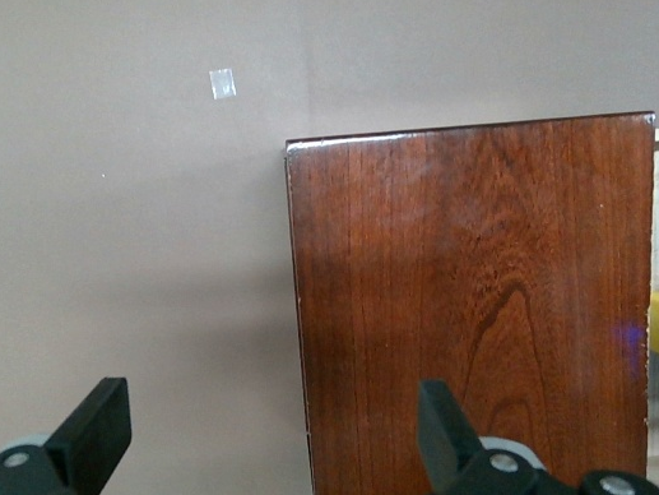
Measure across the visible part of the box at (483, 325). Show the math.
Physical size ≈ 25.3 cm
Opposite edges: (300, 340), (645, 313)
Size in the image = √((645 - 300)² + (340 - 313)²) = 346 px
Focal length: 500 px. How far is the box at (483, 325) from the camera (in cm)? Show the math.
Depth = focal length · physical size / size in the image = 500 · 25.3 / 346 = 36.6 cm
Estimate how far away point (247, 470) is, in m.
0.601
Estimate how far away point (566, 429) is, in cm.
37.1
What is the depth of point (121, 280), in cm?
56.9
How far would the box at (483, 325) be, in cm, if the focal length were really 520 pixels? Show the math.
Depth = focal length · physical size / size in the image = 520 · 25.3 / 346 = 38.0 cm
